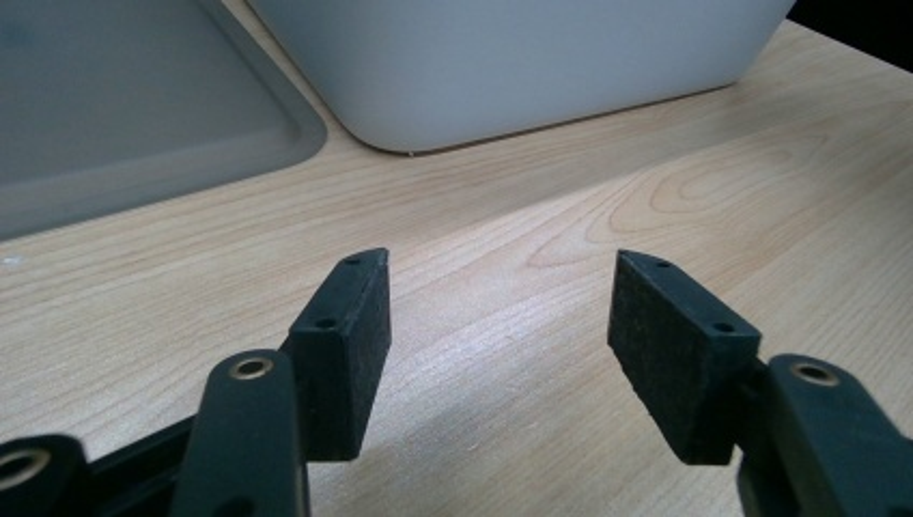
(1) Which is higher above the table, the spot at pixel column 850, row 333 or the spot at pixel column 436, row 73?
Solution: spot at pixel column 436, row 73
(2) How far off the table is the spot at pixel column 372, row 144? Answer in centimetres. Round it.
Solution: 0
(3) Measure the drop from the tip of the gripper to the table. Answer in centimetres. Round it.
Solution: 3
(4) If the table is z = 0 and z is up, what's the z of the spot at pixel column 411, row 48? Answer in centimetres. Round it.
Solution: 5
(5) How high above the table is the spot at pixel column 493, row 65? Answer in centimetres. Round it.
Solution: 4
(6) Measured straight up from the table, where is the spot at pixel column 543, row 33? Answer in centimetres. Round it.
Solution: 5
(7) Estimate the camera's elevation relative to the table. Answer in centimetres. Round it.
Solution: 12
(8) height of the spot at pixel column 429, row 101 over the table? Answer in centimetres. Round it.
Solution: 3
